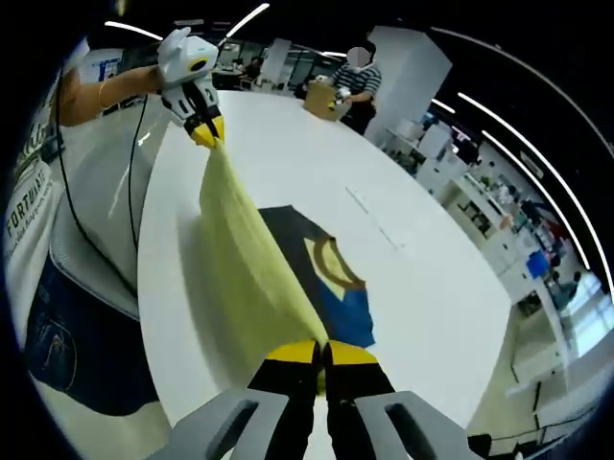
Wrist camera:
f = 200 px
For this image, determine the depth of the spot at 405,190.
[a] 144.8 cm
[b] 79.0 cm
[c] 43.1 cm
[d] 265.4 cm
[b] 79.0 cm
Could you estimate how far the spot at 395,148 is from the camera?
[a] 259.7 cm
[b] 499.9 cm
[a] 259.7 cm
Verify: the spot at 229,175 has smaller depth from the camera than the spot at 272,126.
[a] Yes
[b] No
[a] Yes
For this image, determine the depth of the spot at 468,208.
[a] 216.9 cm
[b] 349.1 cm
[b] 349.1 cm
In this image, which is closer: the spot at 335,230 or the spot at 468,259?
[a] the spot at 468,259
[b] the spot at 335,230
[b] the spot at 335,230
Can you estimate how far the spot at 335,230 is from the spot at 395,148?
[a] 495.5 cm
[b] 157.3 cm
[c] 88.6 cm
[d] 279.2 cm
[d] 279.2 cm
